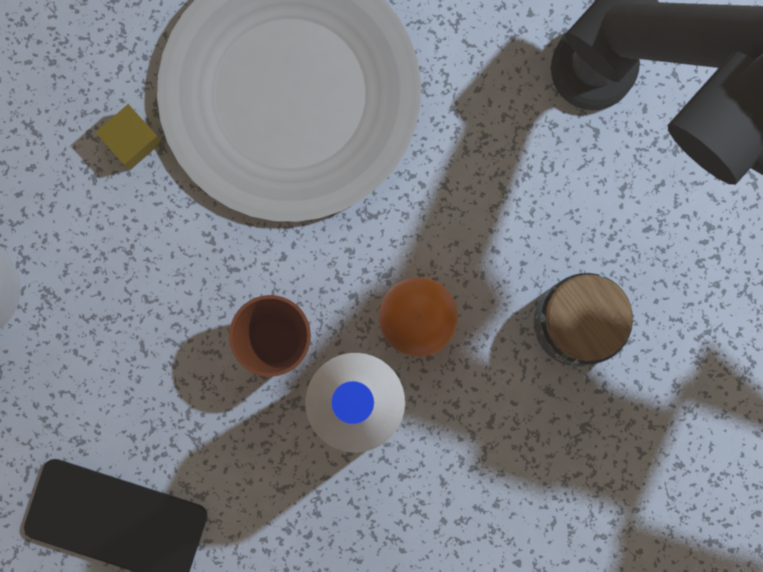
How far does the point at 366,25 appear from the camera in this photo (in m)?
1.558

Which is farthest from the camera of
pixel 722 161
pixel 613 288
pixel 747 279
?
pixel 747 279

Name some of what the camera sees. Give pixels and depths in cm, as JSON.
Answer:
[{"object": "cube", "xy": [129, 137], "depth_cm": 152.6}, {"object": "cup", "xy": [270, 335], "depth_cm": 154.9}]

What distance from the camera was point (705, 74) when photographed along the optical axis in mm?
1568

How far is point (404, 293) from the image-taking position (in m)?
1.499

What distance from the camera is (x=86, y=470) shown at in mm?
1537

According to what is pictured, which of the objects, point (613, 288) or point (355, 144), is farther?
point (355, 144)

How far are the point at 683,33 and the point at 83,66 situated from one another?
0.579 metres

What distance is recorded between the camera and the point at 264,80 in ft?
5.129

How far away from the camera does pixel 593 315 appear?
1457 mm

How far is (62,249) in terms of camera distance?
155.8 cm

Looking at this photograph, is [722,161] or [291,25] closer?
[722,161]

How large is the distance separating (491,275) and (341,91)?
208 millimetres

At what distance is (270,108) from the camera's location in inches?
61.49

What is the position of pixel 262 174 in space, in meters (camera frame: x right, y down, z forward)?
(-0.103, -0.097, 1.554)

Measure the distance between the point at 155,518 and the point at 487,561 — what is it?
0.947ft

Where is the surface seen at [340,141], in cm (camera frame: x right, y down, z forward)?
(-3.5, -12.6, 156.0)

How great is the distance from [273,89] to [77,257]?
0.225 meters
